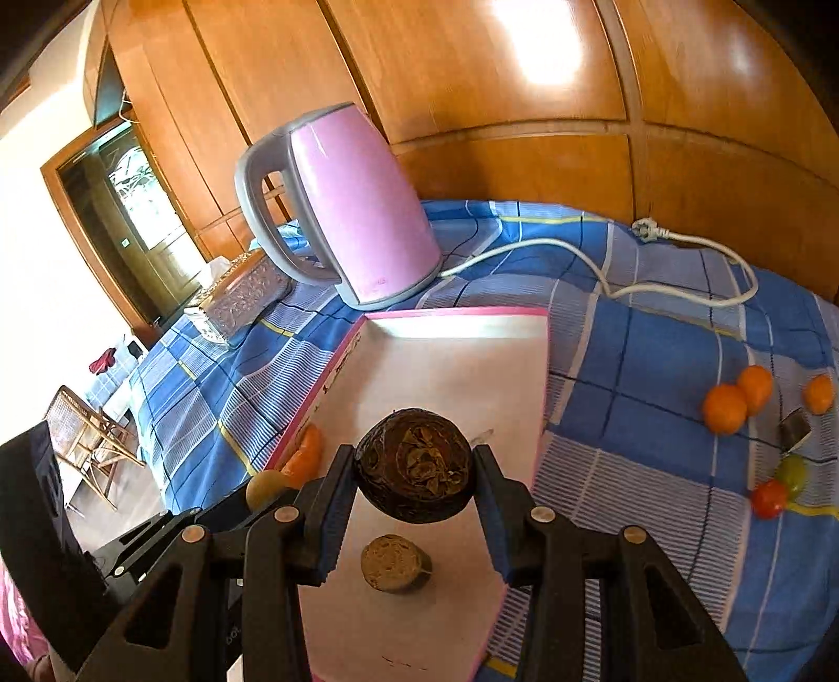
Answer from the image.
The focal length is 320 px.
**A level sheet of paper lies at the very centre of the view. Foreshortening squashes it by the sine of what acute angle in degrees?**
40 degrees

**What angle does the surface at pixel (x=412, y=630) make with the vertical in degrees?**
86 degrees

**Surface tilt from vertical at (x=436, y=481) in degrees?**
60 degrees

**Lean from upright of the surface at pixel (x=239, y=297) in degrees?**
2 degrees

